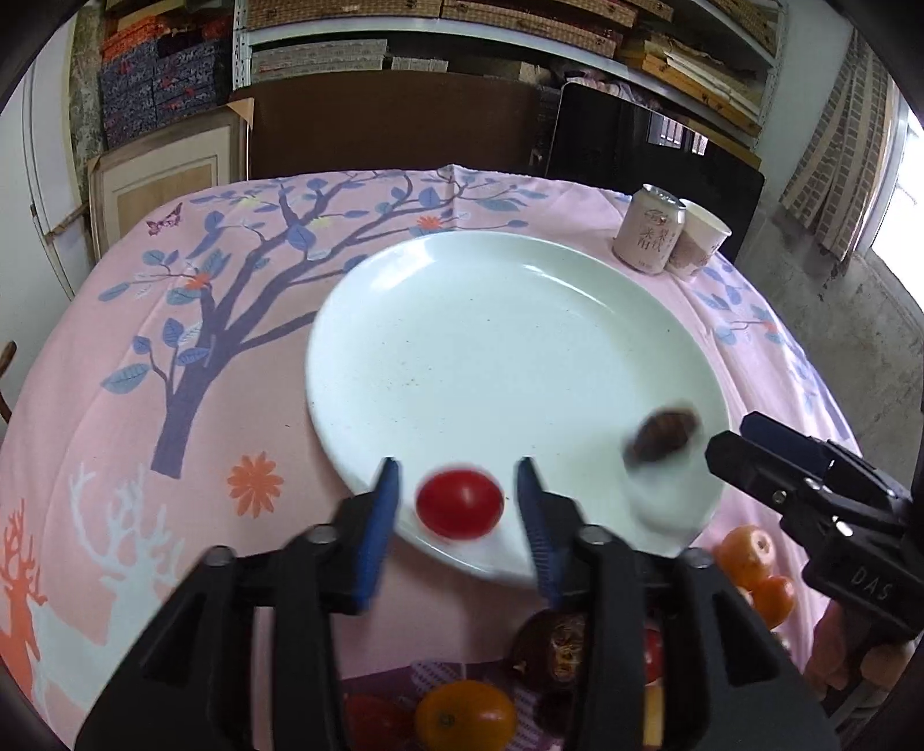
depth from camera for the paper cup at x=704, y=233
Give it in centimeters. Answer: 29.3
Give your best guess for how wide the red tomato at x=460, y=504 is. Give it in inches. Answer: 1.2
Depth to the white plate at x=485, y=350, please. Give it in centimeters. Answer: 21.9
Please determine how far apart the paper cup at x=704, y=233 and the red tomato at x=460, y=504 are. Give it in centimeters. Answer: 38.3
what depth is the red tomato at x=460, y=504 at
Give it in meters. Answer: 0.108
